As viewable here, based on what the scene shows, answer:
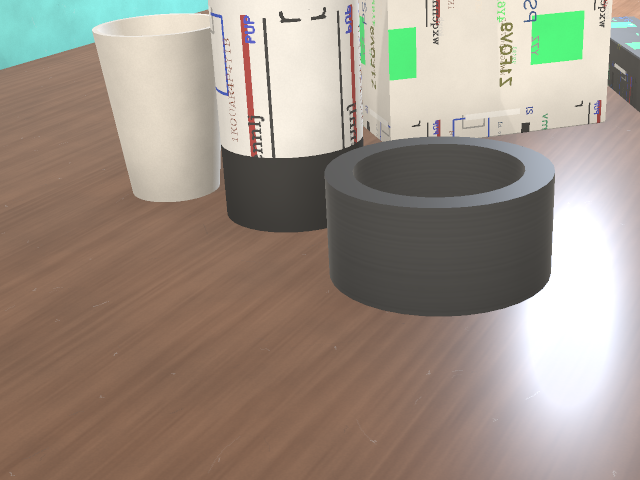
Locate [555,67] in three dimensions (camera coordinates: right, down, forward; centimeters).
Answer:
(15.3, -11.2, 64.0)

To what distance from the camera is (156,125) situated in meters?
0.536

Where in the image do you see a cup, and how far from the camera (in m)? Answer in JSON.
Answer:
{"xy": [163, 102], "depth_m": 0.530}

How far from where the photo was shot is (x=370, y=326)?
0.404 metres

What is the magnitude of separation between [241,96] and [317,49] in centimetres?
4.5

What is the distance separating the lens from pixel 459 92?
628mm

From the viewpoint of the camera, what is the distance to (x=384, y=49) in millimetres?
614

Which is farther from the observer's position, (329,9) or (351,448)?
(329,9)

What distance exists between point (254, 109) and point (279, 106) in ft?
0.043

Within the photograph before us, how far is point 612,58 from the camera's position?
2.427 ft

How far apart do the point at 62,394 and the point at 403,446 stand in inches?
5.13

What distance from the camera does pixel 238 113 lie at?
491mm

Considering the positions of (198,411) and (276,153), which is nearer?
(198,411)

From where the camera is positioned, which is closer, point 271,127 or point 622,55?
point 271,127

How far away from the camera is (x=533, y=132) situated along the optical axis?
2.135 feet

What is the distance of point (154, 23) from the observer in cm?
57.7

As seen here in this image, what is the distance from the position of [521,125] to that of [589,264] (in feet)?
0.709

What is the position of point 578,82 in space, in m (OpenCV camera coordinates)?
(0.170, -0.104, 0.648)
